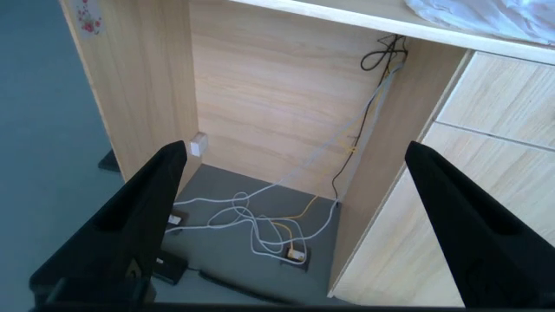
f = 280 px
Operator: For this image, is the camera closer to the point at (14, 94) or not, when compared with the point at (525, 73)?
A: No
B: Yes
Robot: A
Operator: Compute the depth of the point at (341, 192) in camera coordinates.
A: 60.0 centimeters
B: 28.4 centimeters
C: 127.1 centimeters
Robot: C
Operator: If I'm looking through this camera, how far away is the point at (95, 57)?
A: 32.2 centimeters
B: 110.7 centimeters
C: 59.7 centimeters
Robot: C
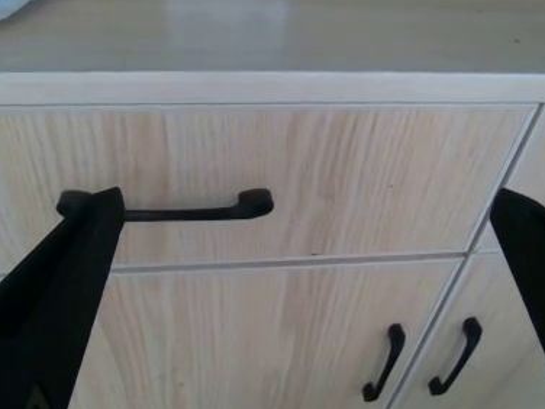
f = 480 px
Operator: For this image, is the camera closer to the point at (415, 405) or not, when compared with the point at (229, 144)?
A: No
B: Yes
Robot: A
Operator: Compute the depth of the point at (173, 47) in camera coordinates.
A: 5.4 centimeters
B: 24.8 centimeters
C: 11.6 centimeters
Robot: B
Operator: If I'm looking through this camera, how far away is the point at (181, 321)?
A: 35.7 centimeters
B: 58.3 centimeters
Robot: A
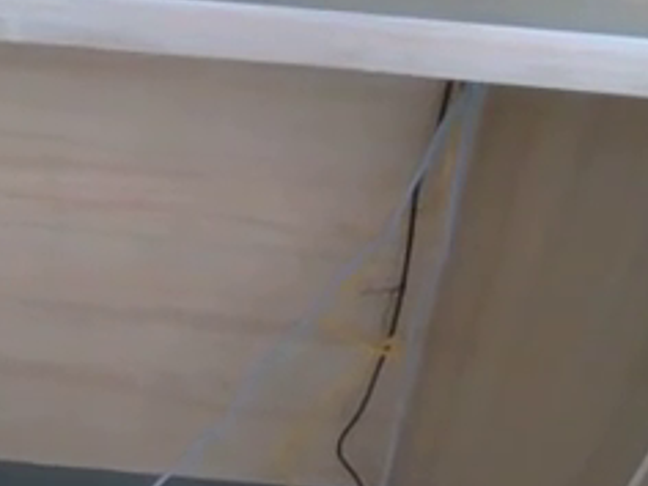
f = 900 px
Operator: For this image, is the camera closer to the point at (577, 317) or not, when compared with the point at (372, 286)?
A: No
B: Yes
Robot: B
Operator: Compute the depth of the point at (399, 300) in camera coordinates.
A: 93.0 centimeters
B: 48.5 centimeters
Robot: A
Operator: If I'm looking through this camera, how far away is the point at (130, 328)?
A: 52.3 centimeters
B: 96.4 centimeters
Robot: B
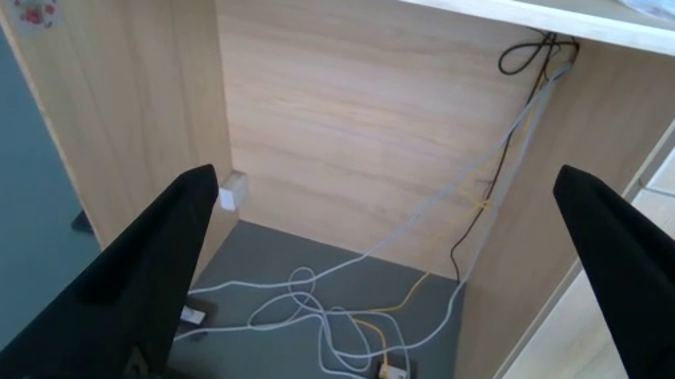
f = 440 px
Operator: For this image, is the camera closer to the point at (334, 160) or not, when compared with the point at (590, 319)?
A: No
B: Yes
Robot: A
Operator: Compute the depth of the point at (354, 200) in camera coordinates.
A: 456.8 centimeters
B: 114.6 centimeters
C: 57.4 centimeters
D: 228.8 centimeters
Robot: B
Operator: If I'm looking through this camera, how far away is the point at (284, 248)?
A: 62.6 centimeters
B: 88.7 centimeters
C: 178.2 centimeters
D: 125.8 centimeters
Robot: D
